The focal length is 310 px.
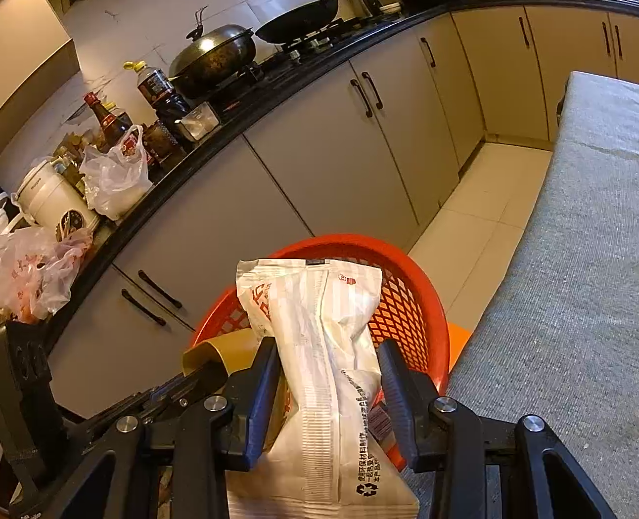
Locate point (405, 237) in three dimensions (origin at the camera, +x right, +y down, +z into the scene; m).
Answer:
(0.325, -0.086, 1.109)

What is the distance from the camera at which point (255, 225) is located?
702 millimetres

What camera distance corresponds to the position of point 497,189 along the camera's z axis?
45.12 inches

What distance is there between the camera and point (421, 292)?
0.547ft

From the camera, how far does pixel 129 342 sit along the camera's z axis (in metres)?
0.566

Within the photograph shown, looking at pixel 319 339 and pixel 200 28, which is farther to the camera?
pixel 200 28

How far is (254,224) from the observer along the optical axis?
69.9 cm

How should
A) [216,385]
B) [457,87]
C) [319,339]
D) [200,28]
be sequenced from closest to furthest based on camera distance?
[319,339], [216,385], [200,28], [457,87]

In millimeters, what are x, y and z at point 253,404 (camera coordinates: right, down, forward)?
(-18, 40, 75)

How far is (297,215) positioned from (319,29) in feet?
2.359

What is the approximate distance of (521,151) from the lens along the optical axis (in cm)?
121.7

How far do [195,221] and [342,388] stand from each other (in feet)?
1.956

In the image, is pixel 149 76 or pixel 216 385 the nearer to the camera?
pixel 216 385

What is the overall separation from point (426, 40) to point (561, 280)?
115.9 cm

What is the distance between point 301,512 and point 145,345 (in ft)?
2.197

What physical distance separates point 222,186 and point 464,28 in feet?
4.083

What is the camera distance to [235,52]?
704mm

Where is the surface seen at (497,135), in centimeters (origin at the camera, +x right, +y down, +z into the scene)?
(92.9, -65.7, 129.3)

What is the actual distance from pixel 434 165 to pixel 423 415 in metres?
1.200

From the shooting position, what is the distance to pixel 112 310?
1.730 ft

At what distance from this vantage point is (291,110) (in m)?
0.666

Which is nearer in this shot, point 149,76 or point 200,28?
point 149,76

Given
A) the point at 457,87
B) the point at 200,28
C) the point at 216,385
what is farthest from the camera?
the point at 457,87
